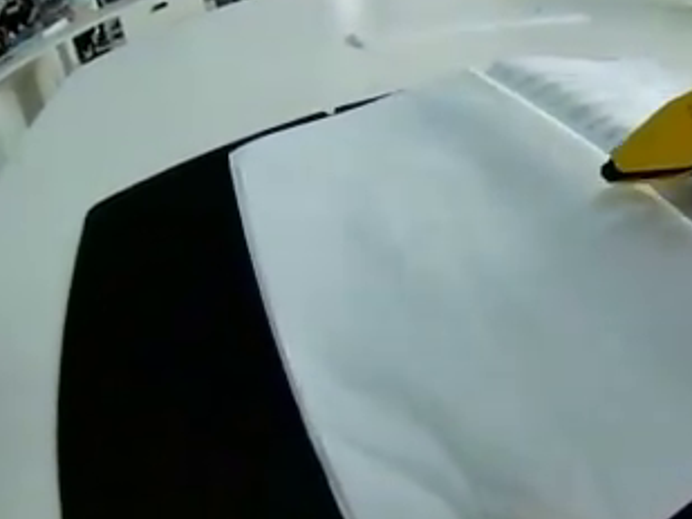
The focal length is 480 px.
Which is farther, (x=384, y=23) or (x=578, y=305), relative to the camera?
(x=384, y=23)

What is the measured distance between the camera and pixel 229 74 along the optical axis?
0.451 m

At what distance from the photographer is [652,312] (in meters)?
0.147

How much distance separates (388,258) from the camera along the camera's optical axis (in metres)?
0.197

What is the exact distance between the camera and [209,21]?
2.497 ft

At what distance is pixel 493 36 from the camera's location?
0.426 metres

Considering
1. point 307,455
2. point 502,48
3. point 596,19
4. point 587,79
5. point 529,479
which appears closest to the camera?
point 529,479

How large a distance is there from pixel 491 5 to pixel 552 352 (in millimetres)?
557

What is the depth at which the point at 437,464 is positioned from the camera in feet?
0.418

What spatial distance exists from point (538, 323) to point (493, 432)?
47 mm

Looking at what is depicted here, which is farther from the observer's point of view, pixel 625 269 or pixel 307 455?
pixel 625 269

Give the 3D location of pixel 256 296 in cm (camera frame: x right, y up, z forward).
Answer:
(-3.8, -1.5, 19.9)

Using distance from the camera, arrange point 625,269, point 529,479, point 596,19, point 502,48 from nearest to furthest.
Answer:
point 529,479 → point 625,269 → point 502,48 → point 596,19

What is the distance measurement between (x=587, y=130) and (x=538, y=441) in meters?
0.192

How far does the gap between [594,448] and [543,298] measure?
2.46 inches

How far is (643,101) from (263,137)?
26.3 centimetres

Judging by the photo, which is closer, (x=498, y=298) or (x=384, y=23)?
(x=498, y=298)

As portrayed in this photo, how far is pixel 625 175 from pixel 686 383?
0.088m

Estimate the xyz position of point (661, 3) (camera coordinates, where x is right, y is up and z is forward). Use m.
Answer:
(0.505, 0.488, 0.612)

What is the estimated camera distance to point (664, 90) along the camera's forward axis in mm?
289

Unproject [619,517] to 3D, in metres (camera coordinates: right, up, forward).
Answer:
(0.073, -0.072, 0.100)

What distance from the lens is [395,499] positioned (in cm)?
12.2

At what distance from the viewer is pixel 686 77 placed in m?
0.328
